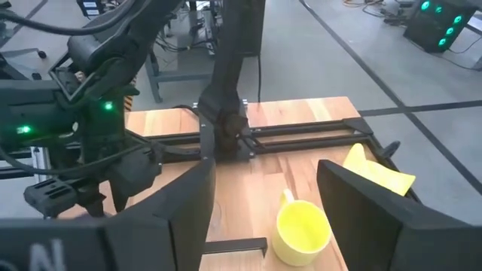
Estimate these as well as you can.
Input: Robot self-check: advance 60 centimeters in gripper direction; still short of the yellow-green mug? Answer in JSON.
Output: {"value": false}
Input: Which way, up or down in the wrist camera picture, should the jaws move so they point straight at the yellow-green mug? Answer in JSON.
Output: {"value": "down"}
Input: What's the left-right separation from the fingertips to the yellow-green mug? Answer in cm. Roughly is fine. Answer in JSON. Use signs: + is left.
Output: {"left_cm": -10}
